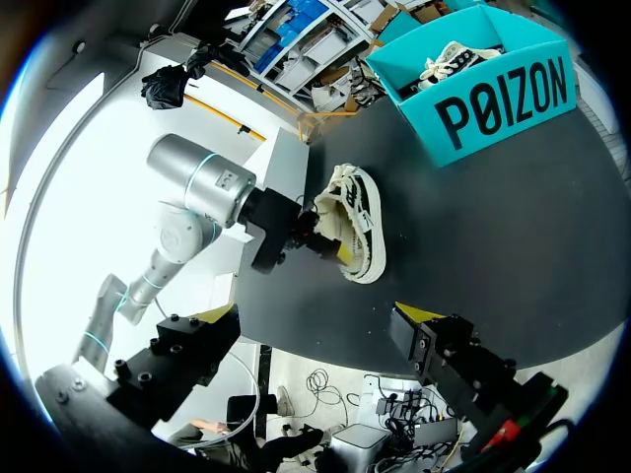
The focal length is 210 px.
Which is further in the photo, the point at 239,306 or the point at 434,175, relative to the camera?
the point at 239,306

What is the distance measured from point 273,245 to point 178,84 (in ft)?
5.020

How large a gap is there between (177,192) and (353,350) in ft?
1.249

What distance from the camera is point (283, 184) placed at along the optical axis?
1.902 ft

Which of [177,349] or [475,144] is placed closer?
[177,349]

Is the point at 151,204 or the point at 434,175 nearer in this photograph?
the point at 434,175

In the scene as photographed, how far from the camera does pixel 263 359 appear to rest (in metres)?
1.624

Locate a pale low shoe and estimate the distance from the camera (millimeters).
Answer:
(361, 211), 354 millimeters

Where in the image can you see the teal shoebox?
(503, 99)

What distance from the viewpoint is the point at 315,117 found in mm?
2200

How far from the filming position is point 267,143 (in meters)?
0.696

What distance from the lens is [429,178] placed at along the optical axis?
0.326m

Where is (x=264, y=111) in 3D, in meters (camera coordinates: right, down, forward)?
(-0.596, -1.396, 1.999)

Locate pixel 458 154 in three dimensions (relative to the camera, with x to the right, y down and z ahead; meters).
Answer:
(0.242, -0.139, 0.276)

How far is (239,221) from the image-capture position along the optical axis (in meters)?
0.291

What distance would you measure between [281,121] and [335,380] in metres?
2.543

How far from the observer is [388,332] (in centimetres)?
28.9

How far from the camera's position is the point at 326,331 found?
0.382m

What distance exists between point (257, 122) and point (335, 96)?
101.3 cm
